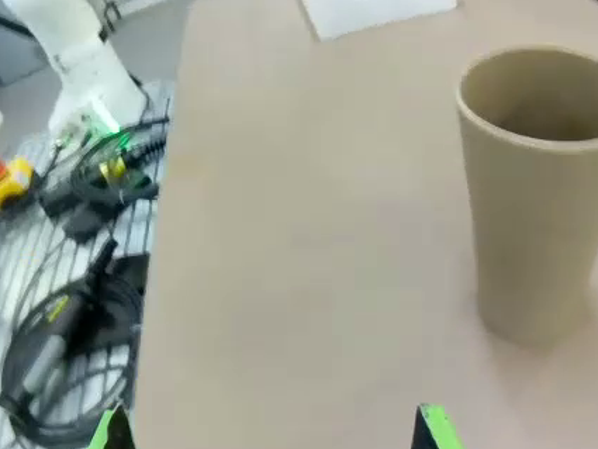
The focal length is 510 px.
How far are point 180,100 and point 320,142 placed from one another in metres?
0.23

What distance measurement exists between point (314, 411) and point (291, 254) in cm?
13.2

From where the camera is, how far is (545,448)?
0.782 feet

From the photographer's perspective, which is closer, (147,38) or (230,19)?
(230,19)

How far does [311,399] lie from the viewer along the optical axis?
0.979 feet

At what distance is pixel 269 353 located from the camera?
33.0 cm

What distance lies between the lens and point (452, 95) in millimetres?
485

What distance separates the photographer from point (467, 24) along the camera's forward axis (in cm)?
58.3

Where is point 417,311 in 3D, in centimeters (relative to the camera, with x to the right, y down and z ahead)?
(7.7, 5.6, 32.4)

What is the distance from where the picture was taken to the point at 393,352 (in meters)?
0.31

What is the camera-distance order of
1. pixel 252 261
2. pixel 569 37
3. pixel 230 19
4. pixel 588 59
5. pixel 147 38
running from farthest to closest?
pixel 147 38 > pixel 230 19 > pixel 569 37 > pixel 252 261 > pixel 588 59

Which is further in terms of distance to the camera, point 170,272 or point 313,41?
point 313,41

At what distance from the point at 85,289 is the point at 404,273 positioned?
397 mm

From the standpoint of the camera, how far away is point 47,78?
140.57 inches

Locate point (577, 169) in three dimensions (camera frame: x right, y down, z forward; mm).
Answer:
(109, -23, 180)

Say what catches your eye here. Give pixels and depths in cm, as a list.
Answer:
- cup (546, 189): 19.2 cm

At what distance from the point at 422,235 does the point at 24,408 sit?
17.47 inches

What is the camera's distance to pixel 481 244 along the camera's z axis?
25.4cm
